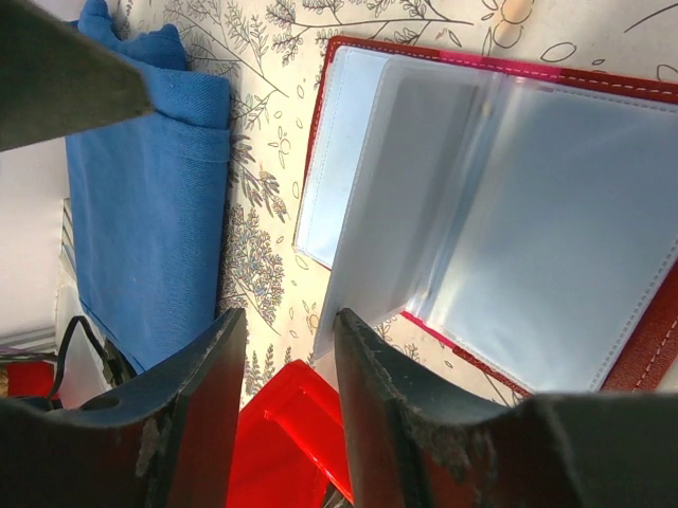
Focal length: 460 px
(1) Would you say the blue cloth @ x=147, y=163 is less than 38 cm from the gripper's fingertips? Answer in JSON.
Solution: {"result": true}
